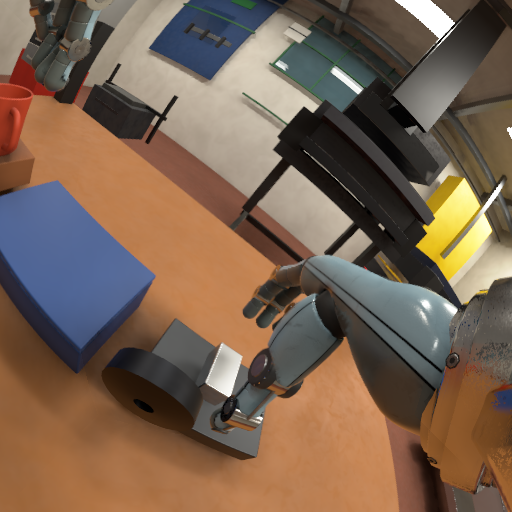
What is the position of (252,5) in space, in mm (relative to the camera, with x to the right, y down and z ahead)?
(-72, -5186, 2848)

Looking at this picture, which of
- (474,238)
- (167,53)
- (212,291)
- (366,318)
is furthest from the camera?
(167,53)

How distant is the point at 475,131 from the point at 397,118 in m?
3.236

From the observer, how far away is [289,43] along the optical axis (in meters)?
3.267

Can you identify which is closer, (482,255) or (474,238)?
(474,238)

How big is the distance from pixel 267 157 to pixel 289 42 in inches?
101.61

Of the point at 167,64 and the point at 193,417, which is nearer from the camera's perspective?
the point at 193,417

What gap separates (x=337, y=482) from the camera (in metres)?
0.245

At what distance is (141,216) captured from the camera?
0.456m

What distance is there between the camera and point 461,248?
3.393 meters

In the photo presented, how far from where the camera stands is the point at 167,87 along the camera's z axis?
12.950ft

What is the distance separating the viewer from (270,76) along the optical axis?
363.3 centimetres

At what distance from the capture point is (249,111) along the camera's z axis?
13.074ft

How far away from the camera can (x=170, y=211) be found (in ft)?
1.810

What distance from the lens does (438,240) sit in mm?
3452

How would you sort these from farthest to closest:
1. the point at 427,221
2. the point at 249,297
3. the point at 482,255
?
the point at 482,255 > the point at 427,221 > the point at 249,297

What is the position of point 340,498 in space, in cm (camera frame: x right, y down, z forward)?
(13.9, 39.9, 21.7)

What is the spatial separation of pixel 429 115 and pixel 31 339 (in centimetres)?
218.9

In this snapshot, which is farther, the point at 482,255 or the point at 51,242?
the point at 482,255

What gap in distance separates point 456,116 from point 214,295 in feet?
15.761

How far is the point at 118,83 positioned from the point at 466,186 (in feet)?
26.016

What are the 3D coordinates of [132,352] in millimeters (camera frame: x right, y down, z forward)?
(-96, 75, 155)

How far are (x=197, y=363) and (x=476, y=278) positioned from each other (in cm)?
664.5
